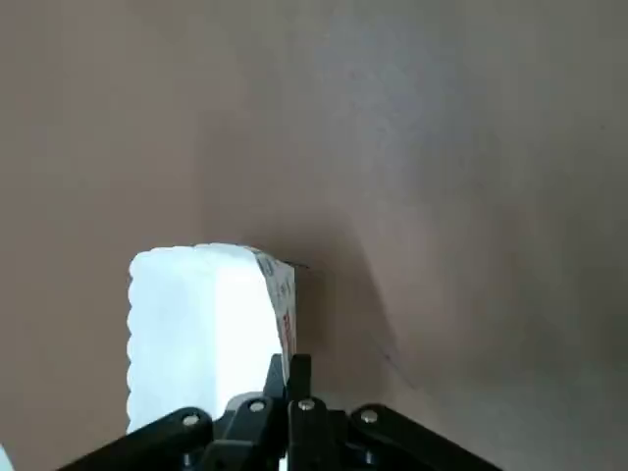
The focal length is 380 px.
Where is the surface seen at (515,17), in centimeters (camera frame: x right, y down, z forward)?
(8.3, -9.1, 15.6)

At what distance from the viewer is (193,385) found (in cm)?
20.1

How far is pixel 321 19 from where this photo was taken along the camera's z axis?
18.5 centimetres

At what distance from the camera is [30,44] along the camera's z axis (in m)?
0.26

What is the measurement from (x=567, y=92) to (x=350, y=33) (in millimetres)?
98

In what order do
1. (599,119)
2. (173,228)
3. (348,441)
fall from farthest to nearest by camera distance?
(173,228), (599,119), (348,441)

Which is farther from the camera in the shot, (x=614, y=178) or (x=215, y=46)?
(x=215, y=46)

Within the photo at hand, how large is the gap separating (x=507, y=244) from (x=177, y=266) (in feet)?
0.53

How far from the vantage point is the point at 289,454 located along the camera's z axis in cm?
8.1

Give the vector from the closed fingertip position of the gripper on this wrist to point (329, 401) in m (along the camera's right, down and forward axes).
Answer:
(0.017, 0.043, 0.068)

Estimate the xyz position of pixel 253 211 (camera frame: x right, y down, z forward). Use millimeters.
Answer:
(-35, -15, 219)

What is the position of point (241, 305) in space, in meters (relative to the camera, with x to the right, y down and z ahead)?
(-0.038, 0.036, 0.198)

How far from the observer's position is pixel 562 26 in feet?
0.50

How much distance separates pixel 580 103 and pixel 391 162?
0.08 m

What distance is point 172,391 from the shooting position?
7.78 inches

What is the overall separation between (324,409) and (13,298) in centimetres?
33.8

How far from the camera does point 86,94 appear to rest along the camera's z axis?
0.820 ft

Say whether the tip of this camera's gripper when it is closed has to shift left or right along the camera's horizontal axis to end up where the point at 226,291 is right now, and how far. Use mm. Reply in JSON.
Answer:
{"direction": "left", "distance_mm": 38}

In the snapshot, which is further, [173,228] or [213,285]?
[173,228]

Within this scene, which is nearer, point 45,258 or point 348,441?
point 348,441

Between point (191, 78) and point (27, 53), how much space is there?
0.14m

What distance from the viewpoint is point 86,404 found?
0.31m

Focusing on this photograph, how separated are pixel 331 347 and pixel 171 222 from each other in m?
0.13

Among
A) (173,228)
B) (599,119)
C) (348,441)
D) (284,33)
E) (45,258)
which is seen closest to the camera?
(348,441)

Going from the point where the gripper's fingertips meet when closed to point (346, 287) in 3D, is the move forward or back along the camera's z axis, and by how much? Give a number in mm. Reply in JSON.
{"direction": "forward", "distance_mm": 51}

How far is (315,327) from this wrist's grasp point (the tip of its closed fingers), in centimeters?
6.3

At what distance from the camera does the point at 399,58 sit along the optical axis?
0.18 meters
